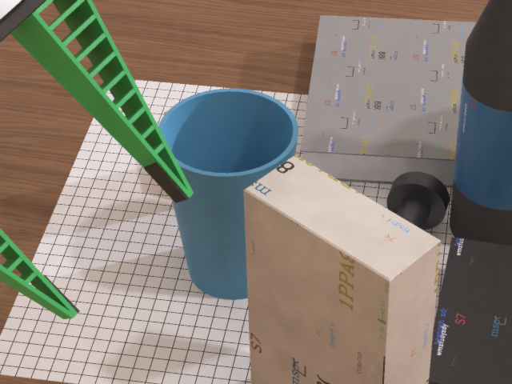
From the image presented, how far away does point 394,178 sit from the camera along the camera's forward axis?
0.922 metres

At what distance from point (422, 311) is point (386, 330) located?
0.091 ft

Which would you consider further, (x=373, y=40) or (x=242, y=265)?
(x=373, y=40)

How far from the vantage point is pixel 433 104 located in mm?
949

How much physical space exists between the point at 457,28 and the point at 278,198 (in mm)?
384

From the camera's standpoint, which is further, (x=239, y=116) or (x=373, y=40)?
(x=373, y=40)

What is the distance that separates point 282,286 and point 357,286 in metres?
0.059

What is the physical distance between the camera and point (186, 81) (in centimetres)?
101.7

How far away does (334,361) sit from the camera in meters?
0.703

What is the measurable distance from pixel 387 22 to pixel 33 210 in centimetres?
30.1

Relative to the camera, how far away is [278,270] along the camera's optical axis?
0.698 m

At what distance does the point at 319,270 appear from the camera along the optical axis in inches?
26.44

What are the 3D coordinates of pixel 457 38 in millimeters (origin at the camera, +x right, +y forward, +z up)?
(146, 1007, 112)

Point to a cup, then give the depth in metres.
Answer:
(218,198), 0.780 metres

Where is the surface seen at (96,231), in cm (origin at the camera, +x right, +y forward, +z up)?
(-10.3, 89.6, -2.6)

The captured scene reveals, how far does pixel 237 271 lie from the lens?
0.827 m

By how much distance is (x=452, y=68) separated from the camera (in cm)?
97.9

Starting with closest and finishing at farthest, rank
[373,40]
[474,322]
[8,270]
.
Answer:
[8,270], [474,322], [373,40]
